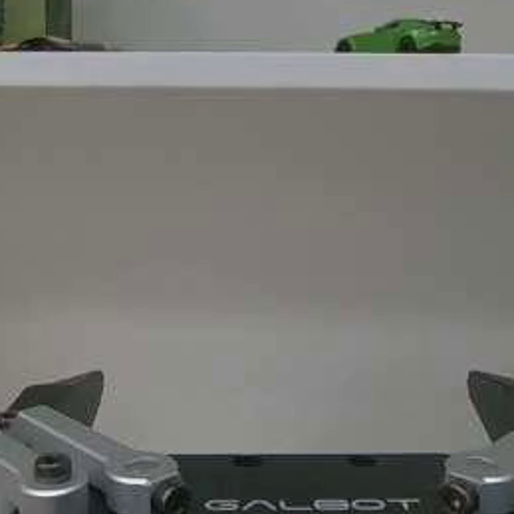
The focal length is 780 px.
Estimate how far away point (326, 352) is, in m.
0.674
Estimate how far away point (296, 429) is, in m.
0.685
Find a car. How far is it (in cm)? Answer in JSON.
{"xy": [397, 38], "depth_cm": 46.2}
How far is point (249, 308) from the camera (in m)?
0.673
